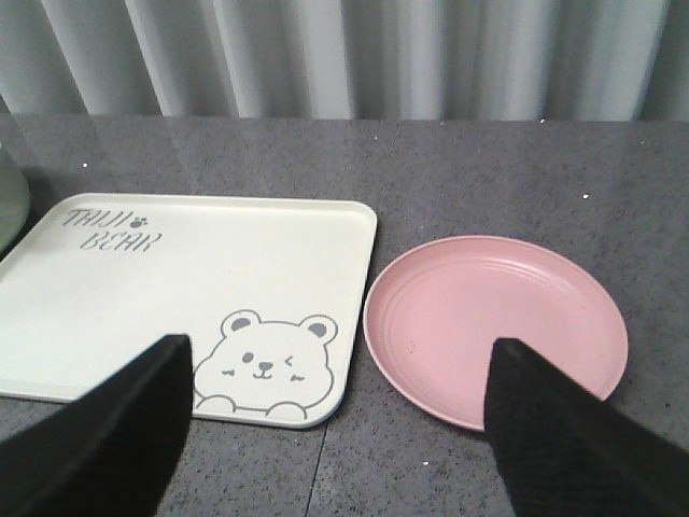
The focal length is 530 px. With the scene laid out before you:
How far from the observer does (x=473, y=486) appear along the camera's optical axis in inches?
13.81

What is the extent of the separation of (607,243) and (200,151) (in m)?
0.500

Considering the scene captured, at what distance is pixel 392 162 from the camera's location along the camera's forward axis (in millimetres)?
655

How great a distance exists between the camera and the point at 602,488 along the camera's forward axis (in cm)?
7.3

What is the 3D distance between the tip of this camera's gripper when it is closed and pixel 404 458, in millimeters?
277

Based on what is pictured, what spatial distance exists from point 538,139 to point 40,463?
68.2 cm

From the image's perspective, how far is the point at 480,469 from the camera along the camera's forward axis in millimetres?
359

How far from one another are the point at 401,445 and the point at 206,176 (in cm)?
42.2

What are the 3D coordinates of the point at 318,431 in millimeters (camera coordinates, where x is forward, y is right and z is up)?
(389, -19, -136)

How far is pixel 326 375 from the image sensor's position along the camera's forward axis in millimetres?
419

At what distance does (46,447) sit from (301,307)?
1.325ft

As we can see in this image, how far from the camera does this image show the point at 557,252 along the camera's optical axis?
508mm

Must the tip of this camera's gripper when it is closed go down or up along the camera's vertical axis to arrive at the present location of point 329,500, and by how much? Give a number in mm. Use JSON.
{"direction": "down", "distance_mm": 138}

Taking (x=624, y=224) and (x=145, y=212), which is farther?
(x=145, y=212)

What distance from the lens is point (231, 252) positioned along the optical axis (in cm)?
54.1

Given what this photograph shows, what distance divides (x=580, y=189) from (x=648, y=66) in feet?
0.651

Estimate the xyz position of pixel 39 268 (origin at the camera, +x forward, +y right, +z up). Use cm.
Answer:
(54.6, -30.8, -2.6)

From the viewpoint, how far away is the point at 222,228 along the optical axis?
57.1 centimetres

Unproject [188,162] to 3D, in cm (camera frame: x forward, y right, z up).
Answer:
(69.4, -20.1, 10.5)

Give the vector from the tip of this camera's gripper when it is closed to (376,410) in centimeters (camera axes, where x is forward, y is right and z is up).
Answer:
(27.6, 2.3, -9.4)

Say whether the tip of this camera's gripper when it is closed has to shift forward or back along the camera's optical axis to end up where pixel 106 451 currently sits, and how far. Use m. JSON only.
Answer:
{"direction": "back", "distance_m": 0.044}

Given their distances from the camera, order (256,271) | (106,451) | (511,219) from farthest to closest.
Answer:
1. (511,219)
2. (256,271)
3. (106,451)

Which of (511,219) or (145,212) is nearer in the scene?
(511,219)

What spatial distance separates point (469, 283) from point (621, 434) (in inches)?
15.78

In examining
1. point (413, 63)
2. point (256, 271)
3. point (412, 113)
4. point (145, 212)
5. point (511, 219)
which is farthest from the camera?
point (412, 113)

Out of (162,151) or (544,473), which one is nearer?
(544,473)

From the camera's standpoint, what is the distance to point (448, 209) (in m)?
0.572
